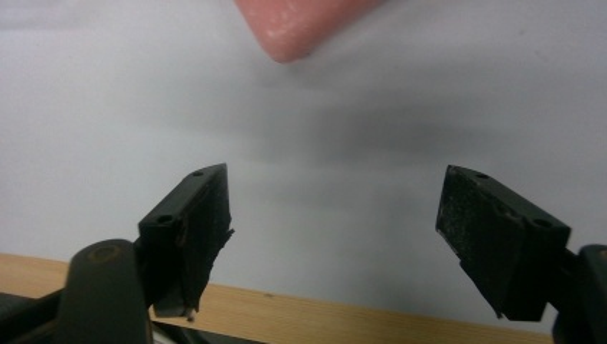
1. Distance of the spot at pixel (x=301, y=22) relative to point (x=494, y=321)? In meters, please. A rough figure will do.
0.15 metres
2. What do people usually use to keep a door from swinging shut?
A doorstop
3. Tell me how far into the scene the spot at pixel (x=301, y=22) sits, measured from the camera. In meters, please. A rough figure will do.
0.10 metres
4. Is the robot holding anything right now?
No, it is open with nothing in its grasp.
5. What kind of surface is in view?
It is a smooth, whitish surface with a light wood edge.
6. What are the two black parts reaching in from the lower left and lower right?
The gripper's fingers
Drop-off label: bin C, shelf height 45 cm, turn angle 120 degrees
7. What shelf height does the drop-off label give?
The shelf height is 45 cm.
